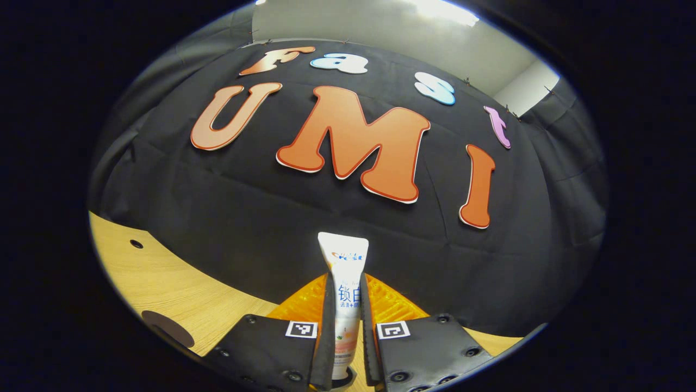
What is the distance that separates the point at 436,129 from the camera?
0.498 m

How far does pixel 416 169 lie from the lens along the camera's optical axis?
1.526 ft

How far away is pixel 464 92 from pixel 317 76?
730 millimetres

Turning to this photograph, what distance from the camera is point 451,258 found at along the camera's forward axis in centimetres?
46.1

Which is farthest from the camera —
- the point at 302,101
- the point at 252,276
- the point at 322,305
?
the point at 302,101

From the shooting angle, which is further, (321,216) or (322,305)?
(321,216)

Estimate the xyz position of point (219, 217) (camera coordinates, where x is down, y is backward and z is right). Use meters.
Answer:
(0.050, -0.375, -0.346)

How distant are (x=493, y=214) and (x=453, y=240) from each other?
26.8cm

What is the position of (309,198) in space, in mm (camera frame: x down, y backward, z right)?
(-7, -417, -94)

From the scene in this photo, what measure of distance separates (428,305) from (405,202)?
404 mm

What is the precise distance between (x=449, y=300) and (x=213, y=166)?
92.0 cm

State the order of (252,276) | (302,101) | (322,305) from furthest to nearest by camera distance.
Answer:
(302,101) → (252,276) → (322,305)

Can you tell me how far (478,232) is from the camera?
1.610ft

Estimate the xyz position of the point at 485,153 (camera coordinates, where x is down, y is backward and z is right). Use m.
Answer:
(-0.226, -0.536, 0.580)

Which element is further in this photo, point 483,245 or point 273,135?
point 483,245

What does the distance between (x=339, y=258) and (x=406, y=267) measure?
0.372m

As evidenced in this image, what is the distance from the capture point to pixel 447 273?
17.90 inches

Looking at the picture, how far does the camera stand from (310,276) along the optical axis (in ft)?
1.302

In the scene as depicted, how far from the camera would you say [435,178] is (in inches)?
18.66

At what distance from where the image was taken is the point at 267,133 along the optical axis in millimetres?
414

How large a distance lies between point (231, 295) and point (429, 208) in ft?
2.022

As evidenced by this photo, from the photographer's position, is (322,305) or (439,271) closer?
(322,305)

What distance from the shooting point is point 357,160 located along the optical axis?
0.439 metres
